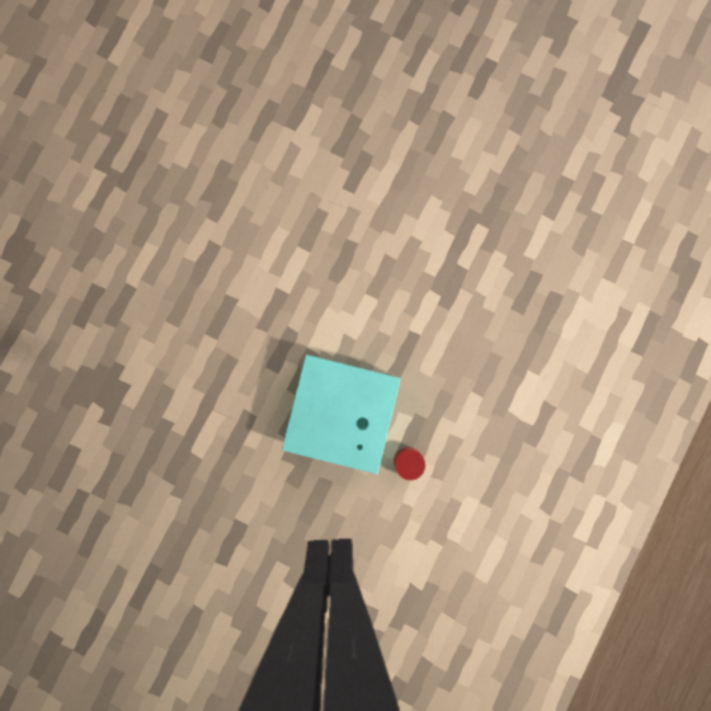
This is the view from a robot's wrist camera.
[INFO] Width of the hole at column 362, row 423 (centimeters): 1 cm
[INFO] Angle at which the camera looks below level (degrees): 88°
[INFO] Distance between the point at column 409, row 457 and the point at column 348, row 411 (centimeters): 6 cm
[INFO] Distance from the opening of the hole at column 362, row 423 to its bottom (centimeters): 1 cm
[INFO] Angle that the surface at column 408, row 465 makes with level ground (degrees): 0°
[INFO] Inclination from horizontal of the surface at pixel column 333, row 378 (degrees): 0°
